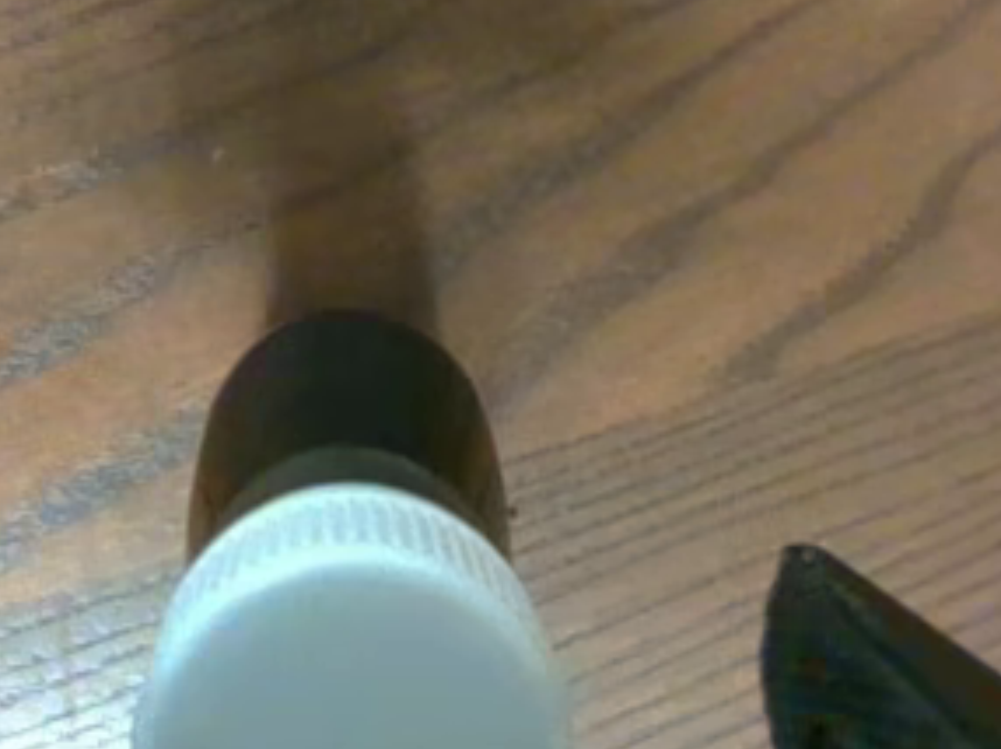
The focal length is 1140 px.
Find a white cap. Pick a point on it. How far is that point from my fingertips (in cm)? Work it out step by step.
Where the fingertips would meet: pixel (365, 636), depth ≈ 9.5 cm
White cap: pixel (351, 712), depth ≈ 7.3 cm
Forward = object depth - fingertip depth = 7.3 - 9.5 = -2.2 cm
Right of the fingertips ≈ -0.1 cm
Down from the fingertips ≈ -0.3 cm
Total distance = sqrt(forward^2 + right^2 + down^2) = sqrt((-2.2)^2 + (-0.1)^2 + (-0.3)^2) = 2.2 cm
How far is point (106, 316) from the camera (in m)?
0.18
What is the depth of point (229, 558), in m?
0.08
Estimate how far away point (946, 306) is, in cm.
18.8
